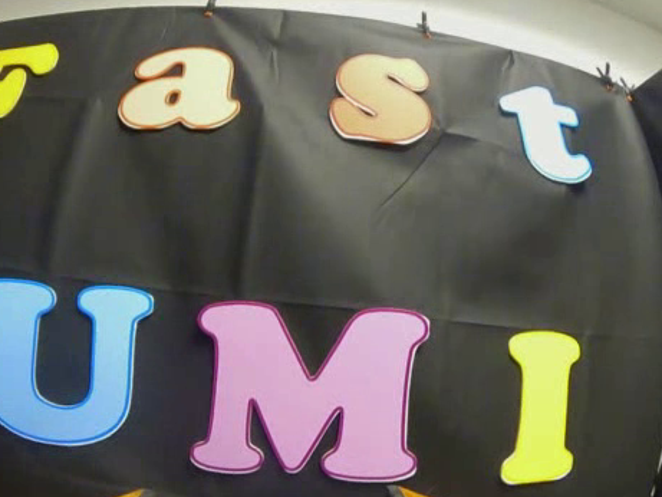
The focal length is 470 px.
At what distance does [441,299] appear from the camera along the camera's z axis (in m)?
0.852

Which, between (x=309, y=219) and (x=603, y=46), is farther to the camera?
(x=603, y=46)

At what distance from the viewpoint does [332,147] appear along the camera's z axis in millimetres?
957

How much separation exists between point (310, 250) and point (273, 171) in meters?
0.200

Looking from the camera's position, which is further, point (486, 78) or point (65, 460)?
point (486, 78)

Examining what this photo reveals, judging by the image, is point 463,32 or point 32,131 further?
point 463,32

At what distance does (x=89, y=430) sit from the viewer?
0.697 meters

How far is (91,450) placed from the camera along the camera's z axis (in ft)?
2.253

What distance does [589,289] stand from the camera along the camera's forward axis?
889 mm

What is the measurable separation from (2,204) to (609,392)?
1.346 metres

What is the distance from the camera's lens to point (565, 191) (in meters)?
0.968

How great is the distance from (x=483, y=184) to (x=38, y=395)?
1026 millimetres

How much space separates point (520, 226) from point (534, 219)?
4.7 centimetres

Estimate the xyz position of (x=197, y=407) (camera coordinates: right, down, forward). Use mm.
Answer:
(-234, 321, 749)

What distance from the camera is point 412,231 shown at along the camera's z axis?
35.30 inches

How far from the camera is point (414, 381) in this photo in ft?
2.583

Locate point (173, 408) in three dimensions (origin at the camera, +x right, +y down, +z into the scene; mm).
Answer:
(-279, 325, 743)

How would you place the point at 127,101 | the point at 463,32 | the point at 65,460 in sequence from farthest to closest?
the point at 463,32 > the point at 127,101 > the point at 65,460

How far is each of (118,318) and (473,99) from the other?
0.988 metres

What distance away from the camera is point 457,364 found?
80.6cm

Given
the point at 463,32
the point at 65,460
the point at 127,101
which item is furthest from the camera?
the point at 463,32

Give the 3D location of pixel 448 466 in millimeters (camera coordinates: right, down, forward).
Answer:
(231, 438, 735)

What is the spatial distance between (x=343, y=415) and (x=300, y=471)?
5.34 inches
